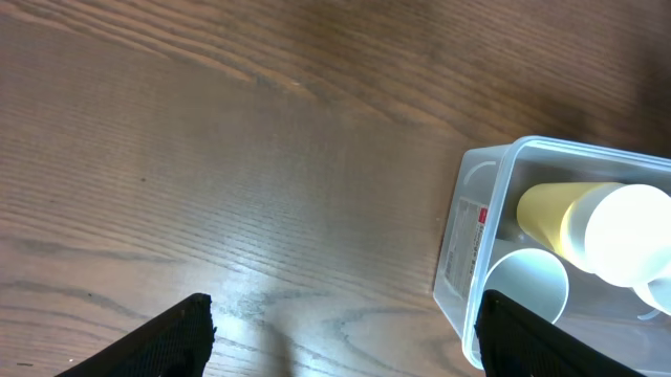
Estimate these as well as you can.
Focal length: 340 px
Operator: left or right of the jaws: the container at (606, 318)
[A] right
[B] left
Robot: A
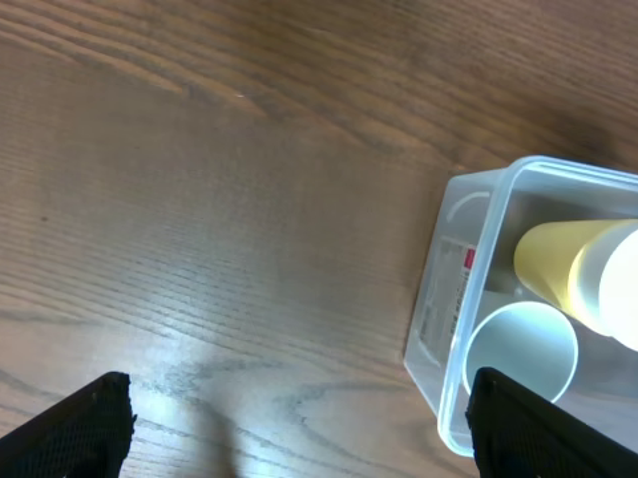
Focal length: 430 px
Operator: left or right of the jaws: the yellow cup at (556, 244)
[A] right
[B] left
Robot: A
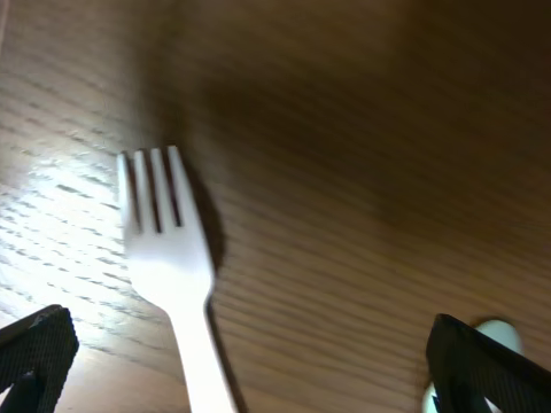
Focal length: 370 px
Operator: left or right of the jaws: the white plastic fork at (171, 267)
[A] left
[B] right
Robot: A
